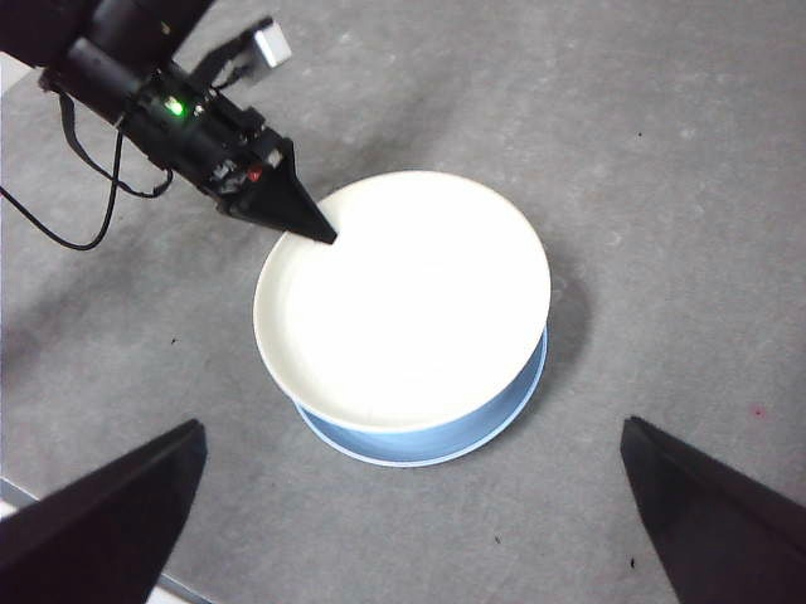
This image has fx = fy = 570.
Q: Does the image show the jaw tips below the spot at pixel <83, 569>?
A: No.
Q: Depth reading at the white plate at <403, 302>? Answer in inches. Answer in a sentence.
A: The white plate at <403, 302> lies at roughly 15.5 in from the camera.
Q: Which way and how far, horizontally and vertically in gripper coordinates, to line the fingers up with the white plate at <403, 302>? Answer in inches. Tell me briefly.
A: Go 0.3 in left and 2.8 in down.
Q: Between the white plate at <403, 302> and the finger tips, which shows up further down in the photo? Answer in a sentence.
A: The finger tips are further down in the photo.
